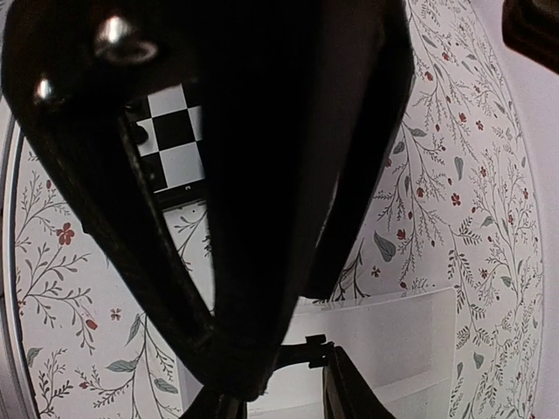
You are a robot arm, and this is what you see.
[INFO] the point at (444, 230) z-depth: 30.6 cm
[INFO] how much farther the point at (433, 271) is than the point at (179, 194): 6.9 cm
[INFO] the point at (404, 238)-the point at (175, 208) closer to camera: the point at (175, 208)
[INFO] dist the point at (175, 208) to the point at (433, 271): 27.1 cm
